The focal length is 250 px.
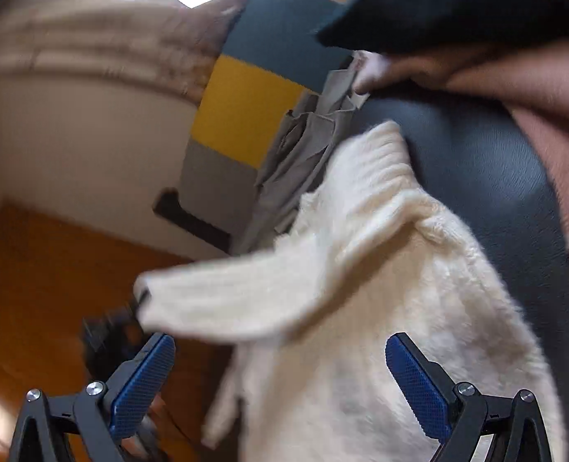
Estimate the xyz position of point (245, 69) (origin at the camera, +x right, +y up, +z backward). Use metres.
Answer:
(-0.141, 0.612, -0.806)

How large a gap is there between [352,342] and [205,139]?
39.35 inches

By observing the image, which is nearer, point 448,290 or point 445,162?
point 448,290

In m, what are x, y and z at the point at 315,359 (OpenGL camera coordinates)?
(0.031, -0.125, -0.225)

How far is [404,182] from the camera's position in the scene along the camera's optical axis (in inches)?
7.49

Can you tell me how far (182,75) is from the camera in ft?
2.971

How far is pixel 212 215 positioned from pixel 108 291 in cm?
76.1

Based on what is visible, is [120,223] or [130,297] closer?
[130,297]

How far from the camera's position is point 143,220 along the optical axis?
4.769 ft

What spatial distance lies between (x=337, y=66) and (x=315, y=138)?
328 millimetres

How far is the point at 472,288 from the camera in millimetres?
111

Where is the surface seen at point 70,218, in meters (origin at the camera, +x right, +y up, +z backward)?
(-1.498, 0.138, -1.310)

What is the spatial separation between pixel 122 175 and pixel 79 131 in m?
0.410

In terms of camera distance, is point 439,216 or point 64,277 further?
point 64,277

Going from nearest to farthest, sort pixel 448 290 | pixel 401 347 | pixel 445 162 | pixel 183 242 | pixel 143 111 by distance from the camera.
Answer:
pixel 401 347
pixel 448 290
pixel 445 162
pixel 143 111
pixel 183 242

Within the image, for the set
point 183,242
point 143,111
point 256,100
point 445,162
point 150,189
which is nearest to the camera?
point 445,162

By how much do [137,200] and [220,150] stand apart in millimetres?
750

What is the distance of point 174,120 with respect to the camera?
1.117 m

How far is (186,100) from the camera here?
1061mm

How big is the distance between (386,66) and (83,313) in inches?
58.90

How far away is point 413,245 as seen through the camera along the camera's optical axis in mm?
175

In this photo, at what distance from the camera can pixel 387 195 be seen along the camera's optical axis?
19.8cm

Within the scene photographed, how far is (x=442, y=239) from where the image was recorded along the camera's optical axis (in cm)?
14.6
